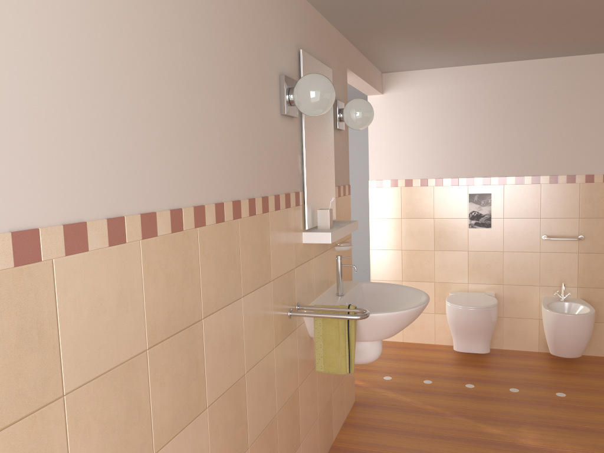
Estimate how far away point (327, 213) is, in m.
2.44
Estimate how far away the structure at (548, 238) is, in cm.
397.3
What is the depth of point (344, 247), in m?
2.92
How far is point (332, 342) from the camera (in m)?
2.23
